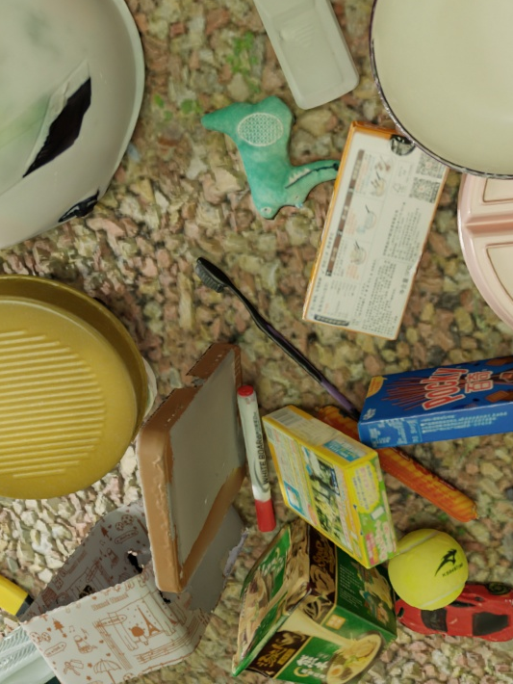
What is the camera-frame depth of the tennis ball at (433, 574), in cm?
73.4
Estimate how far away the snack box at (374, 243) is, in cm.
65.4
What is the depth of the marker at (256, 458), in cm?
74.7
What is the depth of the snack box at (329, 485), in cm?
69.0
